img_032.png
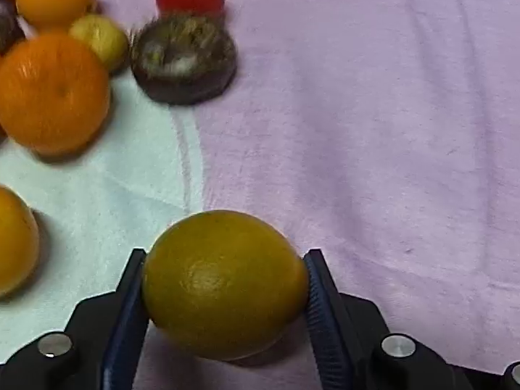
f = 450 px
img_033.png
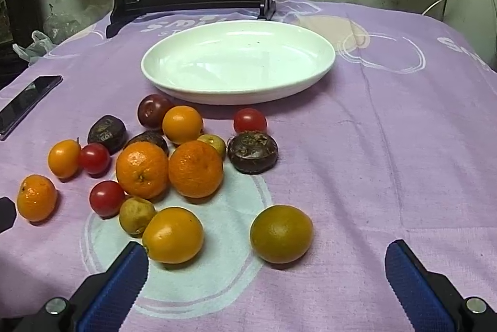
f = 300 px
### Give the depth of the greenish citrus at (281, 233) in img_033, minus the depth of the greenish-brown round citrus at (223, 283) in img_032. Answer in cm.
8.0 centimetres.

